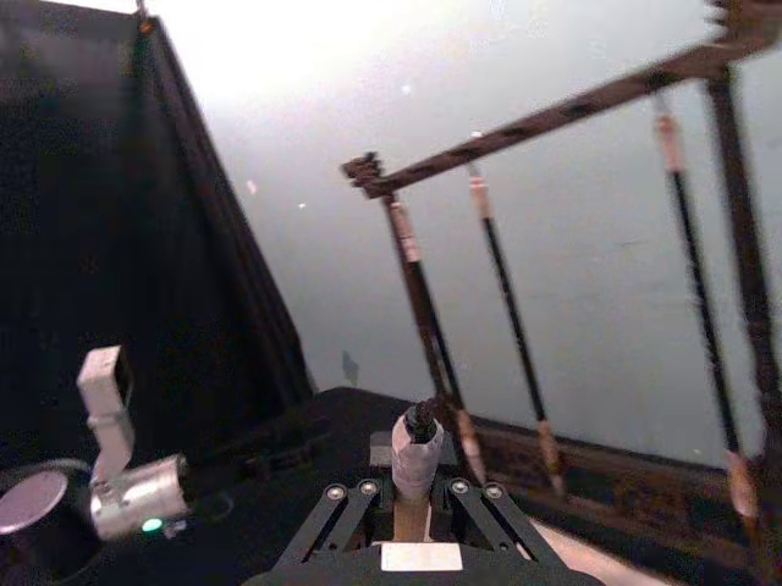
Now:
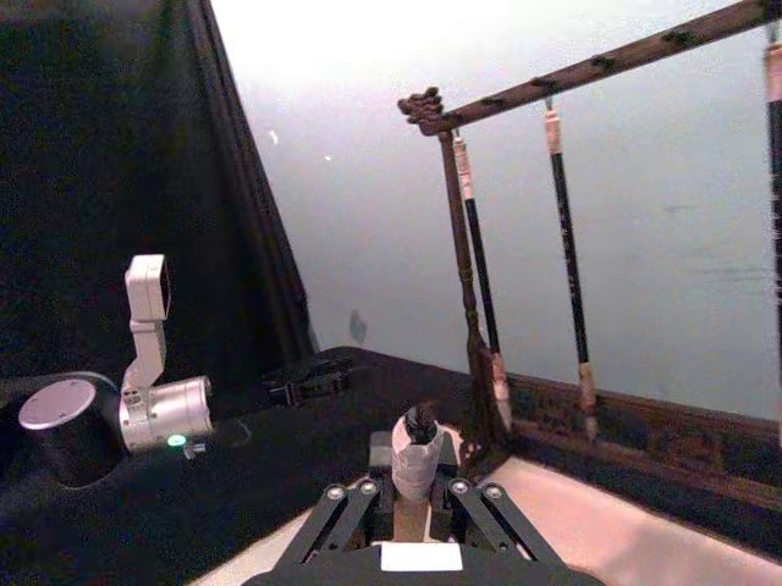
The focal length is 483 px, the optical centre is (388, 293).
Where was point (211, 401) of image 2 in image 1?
[186, 479]
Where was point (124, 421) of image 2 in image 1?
[96, 512]
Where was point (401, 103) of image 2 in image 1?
[345, 167]
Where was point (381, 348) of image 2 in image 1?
[375, 388]
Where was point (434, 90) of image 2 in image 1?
[372, 155]
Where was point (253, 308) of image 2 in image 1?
[249, 356]
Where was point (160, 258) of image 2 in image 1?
[115, 350]
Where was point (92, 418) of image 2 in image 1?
[63, 513]
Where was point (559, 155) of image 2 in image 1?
[487, 220]
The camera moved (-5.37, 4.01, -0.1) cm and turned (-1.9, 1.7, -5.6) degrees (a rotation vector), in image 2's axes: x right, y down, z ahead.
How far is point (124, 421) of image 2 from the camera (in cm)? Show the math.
Match in image 1: (96, 512)
Lens distortion: small
Corrected for the turn = (96, 512) rotated by (1.9, -1.7, 5.6) degrees = (61, 467)
Shift in x = 61 - 124 = -63 px
Pixels from centre = 61 - 388 = -327 px
Depth = (focal length × move right - pixels from centre × move ahead) / shift = (483 × (-5.37) - (-327) × (-0.1)) / (-63) = (-2593.71 - 32.7) / (-63) = -2626.41 / (-63) = 41.7 cm
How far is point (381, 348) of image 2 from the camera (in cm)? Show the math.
Match in image 1: (375, 388)
Lens distortion: small
Corrected for the turn = (375, 388) rotated by (1.9, -1.7, 5.6) degrees = (352, 369)
Shift in x = 352 - 381 = -29 px
Pixels from centre = 352 - 388 = -36 px
Depth = (focal length × move right - pixels from centre × move ahead) / shift = (483 × (-5.37) - (-36) × (-0.1)) / (-29) = (-2593.71 - 3.6) / (-29) = -2597.31 / (-29) = 89.6 cm
